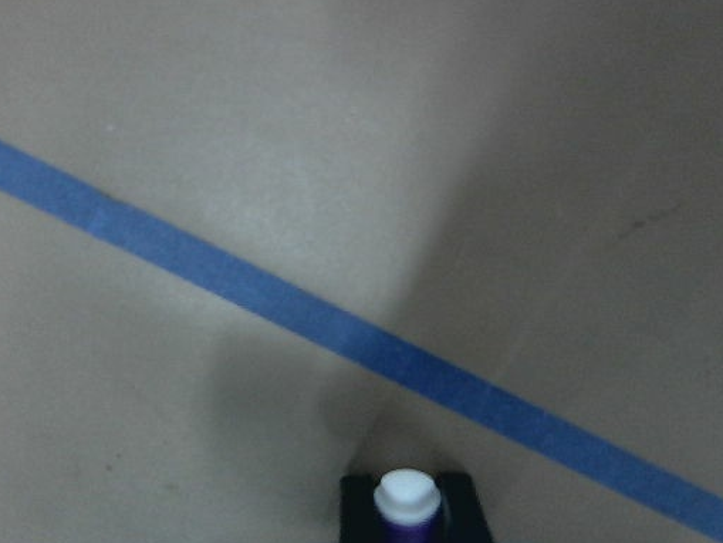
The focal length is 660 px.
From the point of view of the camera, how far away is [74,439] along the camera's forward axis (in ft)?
0.51

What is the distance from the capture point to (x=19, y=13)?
0.424ft

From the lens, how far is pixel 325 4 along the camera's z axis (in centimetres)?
12.7

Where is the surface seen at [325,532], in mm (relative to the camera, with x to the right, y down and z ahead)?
(-9, 63, 158)

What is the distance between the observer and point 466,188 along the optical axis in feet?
0.44

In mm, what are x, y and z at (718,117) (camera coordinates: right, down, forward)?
(69, -30, 129)

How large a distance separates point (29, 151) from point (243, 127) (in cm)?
4.5

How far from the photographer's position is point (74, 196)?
13.8cm

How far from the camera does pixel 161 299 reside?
0.14 metres

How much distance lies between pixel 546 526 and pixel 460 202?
0.08 meters

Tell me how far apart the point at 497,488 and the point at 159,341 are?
0.08 m

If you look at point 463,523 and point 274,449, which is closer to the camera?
point 463,523

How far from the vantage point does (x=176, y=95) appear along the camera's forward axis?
0.13 metres

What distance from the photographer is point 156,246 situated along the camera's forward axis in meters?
0.14

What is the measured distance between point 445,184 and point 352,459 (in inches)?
2.63

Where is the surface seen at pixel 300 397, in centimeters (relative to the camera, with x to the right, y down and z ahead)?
(-1.4, 2.9, 14.9)

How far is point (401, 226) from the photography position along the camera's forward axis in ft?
0.45

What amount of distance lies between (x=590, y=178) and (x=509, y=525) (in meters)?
0.08

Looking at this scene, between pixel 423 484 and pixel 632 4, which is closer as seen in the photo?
pixel 632 4

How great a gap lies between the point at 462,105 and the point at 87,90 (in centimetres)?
7.5

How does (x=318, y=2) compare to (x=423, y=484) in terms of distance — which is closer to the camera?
(x=318, y=2)
